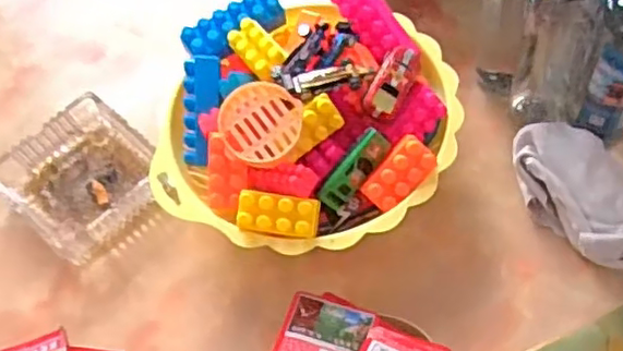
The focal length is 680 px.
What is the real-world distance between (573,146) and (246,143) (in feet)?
0.873

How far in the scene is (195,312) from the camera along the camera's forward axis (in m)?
0.579

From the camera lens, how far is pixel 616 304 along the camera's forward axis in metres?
0.517

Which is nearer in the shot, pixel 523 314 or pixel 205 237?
pixel 523 314

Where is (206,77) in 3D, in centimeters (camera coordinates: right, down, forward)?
(-8.1, -7.7, 58.4)

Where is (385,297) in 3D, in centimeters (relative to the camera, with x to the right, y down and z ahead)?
(6.2, 10.0, 55.1)

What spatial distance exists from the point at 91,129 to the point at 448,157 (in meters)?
0.343

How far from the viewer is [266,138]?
20.77 inches

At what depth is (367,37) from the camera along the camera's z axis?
59.8cm

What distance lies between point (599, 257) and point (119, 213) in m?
0.403

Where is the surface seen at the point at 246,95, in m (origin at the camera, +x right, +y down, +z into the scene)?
(-0.047, -0.059, 0.540)

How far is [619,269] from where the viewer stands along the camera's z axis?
53.0cm

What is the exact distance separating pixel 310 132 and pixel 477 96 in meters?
0.185

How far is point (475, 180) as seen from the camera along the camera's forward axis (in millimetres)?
595

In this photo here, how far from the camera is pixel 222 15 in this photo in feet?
2.012

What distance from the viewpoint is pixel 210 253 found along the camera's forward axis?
61.1 cm

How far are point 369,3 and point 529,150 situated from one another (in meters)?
0.185

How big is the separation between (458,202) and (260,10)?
0.236m

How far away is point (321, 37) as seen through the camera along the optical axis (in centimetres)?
58.1
